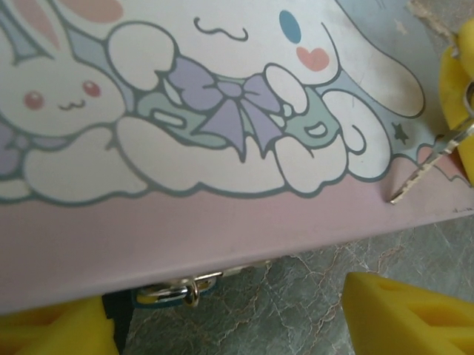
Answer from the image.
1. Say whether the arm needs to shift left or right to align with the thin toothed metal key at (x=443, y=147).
Going by the photo, right.
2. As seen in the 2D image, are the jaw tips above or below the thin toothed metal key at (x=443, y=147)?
In the 2D image, the jaw tips are below the thin toothed metal key at (x=443, y=147).
